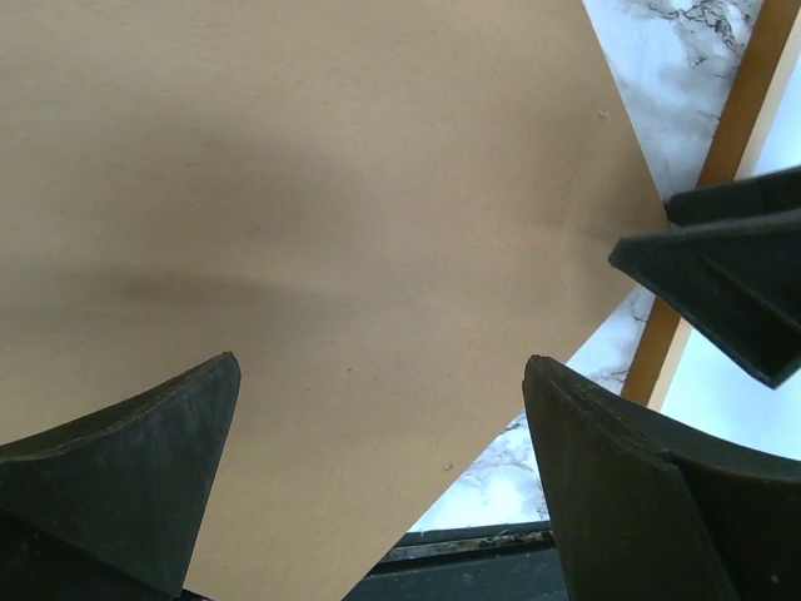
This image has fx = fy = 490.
- How far into the scene is the brown backing board @ (373, 199), counting from the camera?
- 19.8 cm.
- By how much, and which way, is the brown backing board @ (373, 199) off to the side of the gripper?
- Left 0.6 cm.
